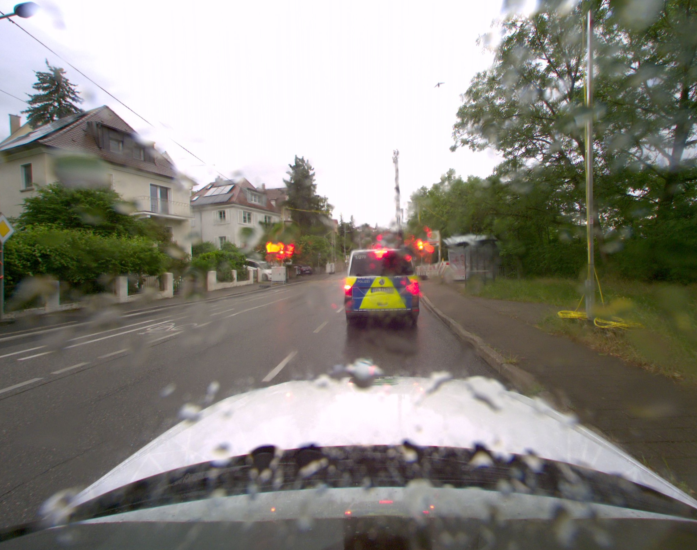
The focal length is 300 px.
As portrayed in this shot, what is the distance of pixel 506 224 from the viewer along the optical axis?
15.7 metres

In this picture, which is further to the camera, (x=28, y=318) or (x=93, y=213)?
(x=93, y=213)

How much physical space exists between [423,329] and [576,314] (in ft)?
9.99

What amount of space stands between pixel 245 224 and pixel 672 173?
36.1 m

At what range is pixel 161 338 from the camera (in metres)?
6.69

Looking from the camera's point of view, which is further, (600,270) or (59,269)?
(600,270)

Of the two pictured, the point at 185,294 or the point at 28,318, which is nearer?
the point at 28,318

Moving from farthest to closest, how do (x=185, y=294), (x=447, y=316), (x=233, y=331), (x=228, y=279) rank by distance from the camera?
(x=228, y=279)
(x=185, y=294)
(x=447, y=316)
(x=233, y=331)

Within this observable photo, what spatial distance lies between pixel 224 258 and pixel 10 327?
12409mm

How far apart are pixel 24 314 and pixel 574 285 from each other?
18732 mm

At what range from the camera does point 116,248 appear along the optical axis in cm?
1213

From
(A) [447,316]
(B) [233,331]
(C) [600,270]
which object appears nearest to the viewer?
(B) [233,331]

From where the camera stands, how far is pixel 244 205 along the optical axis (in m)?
35.9

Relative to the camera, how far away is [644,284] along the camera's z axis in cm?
989

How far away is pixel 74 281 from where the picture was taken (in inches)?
411

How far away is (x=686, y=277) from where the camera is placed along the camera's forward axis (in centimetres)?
975

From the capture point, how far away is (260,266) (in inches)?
1093

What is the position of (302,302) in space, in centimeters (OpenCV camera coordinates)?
(-186, 112, 1249)

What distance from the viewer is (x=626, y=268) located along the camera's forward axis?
10473mm

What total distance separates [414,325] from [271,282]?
18024mm

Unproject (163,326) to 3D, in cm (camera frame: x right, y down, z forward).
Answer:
(-463, 126, 792)

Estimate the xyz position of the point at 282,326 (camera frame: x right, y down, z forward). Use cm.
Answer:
(-163, 127, 772)

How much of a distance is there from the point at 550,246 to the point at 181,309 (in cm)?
1700
